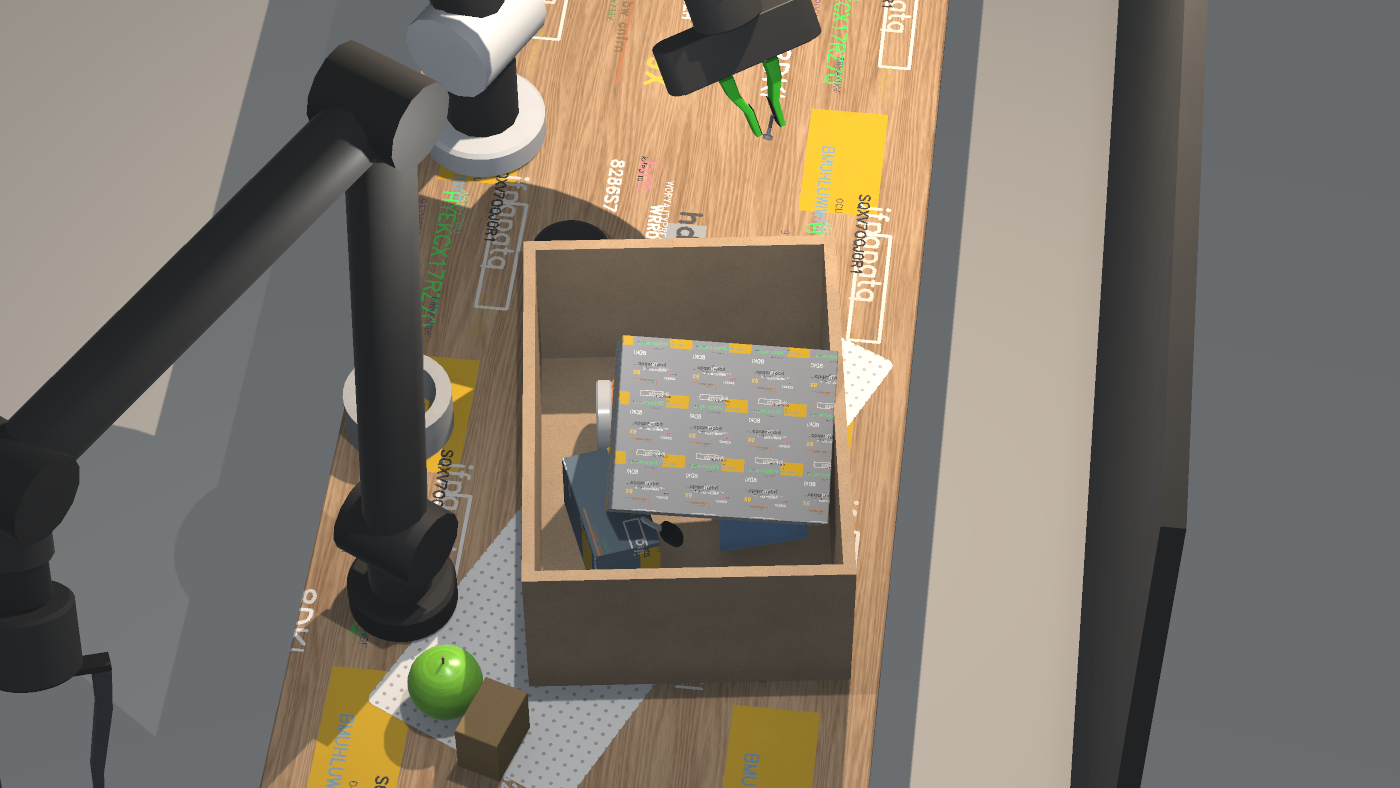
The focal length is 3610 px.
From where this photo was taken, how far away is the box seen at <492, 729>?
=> It's 3.26 m away.
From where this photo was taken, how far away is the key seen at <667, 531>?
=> It's 3.38 m away.
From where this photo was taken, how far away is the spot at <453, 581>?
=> It's 3.39 m away.
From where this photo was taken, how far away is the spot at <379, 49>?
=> It's 4.78 m away.
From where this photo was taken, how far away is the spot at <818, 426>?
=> It's 3.35 m away.
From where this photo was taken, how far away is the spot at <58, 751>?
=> It's 4.10 m away.
